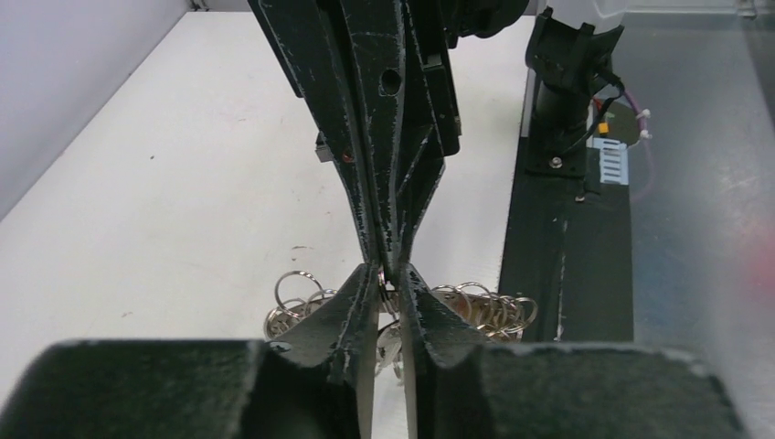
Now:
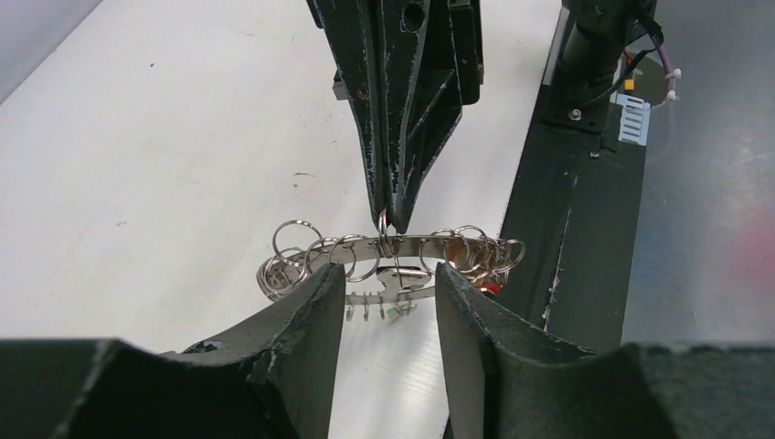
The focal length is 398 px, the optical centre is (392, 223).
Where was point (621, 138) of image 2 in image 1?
[603, 180]
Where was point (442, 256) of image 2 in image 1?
moved
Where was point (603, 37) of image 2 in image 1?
[569, 90]
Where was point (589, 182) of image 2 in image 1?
[578, 226]
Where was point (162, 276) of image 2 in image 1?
hidden
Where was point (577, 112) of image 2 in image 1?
[557, 159]
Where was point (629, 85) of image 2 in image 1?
[603, 128]
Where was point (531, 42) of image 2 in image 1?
[505, 99]
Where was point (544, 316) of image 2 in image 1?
hidden
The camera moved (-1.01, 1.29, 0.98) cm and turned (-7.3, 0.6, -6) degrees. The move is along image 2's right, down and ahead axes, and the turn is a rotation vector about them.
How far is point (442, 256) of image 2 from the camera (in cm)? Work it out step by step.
Match in image 1: it moved, so can't triangulate
Estimated depth ≈ 16.7 cm
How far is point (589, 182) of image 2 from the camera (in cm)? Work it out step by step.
Match in image 1: (578, 226)
Lens distortion: small
Corrected for the turn = (578, 226) rotated by (7.3, -0.6, 6) degrees = (575, 195)
Disparity in x = 575 - 589 = -14 px
Pixels from centre = 575 - 392 = 183 px
Depth = (focal length × move right - pixels from centre × move ahead) / disparity = (398 × (-1.01) - 183 × 0.98) / (-14) = (-401.98 - 179.34) / (-14) = -581.32 / (-14) = 41.5 cm
